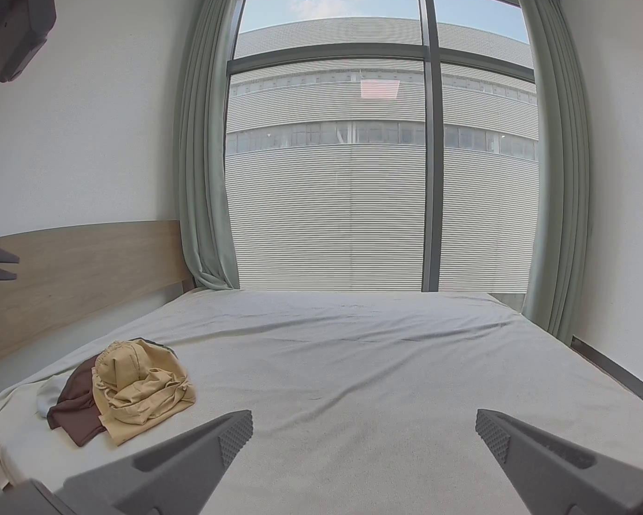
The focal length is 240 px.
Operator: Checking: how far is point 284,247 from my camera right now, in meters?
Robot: Approximately 1.63 metres
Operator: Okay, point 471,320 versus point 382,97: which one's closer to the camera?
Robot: Point 471,320
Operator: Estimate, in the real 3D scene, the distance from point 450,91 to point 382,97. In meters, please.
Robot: Approximately 0.44 metres
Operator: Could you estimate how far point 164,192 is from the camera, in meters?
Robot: Approximately 1.45 metres
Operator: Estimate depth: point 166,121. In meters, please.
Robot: Approximately 1.42 metres
